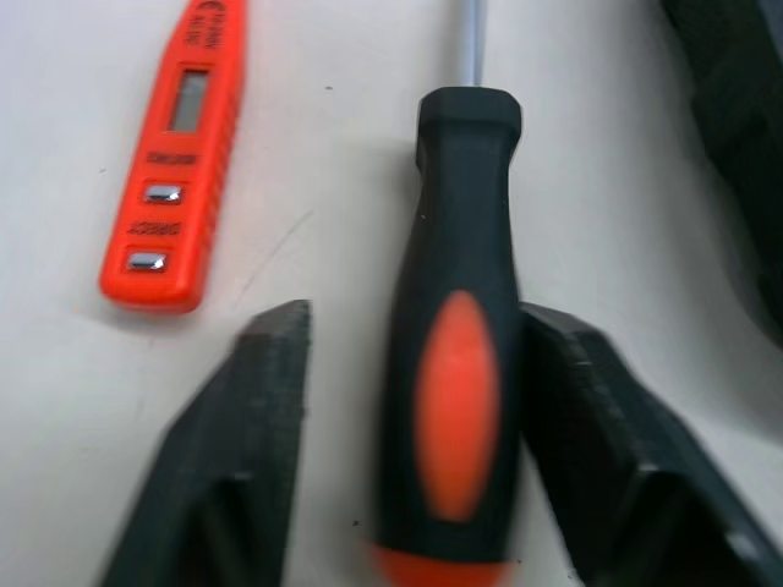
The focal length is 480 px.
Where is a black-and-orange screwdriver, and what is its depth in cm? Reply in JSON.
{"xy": [453, 367], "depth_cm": 8.3}
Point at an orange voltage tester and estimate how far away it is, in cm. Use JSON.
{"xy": [178, 160], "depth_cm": 10.6}
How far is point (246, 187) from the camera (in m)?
0.12
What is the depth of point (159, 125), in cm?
10.9
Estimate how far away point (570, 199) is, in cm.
11.5
